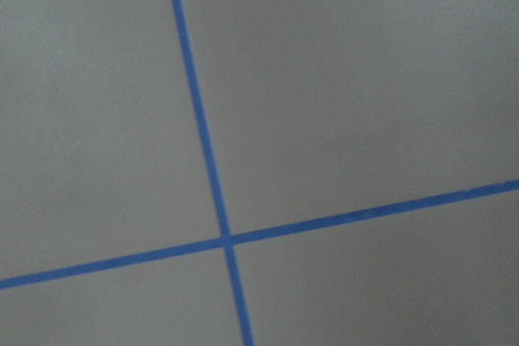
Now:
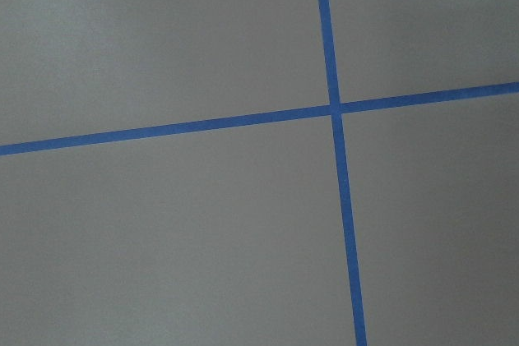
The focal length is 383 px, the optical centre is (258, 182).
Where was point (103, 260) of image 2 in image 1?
out of view
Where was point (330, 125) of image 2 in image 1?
[222, 258]
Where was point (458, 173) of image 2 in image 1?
[350, 297]
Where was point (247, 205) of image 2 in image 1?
[147, 345]
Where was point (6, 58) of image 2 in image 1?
out of view
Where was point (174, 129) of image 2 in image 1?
[73, 272]
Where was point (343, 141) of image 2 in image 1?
[236, 273]
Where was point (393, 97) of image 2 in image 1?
[280, 226]
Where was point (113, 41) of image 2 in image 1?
[13, 190]
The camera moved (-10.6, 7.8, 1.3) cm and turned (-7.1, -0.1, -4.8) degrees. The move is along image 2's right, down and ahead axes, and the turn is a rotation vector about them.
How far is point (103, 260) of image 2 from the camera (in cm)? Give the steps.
In image 1: out of view, so can't triangulate
Estimated depth ≈ 38.2 cm
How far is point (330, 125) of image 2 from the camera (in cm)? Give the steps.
In image 1: (222, 258)
Lens distortion: small
Corrected for the turn = (222, 258) rotated by (7.1, 0.1, 4.8) degrees = (219, 206)
Disparity in x = 219 − 330 = -111 px
Pixels from centre = 219 − 258 = -39 px
Depth = (focal length × move right − pixels from centre × move ahead) / disparity = (383 × (-10.6) − (-39) × 1.3) / (-111) = (-4059.8 − (-50.7)) / (-111) = -4009.1 / (-111) = 36.1 cm
